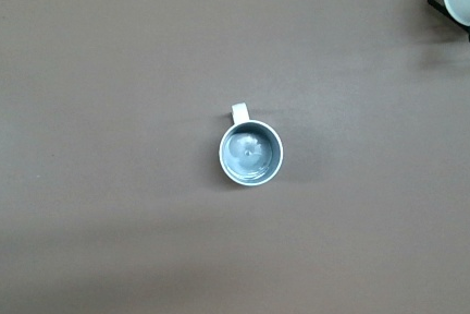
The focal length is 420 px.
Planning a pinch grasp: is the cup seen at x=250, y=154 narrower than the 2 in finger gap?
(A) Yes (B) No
(B) No
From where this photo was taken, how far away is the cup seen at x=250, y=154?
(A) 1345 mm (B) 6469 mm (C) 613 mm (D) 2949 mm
(C) 613 mm
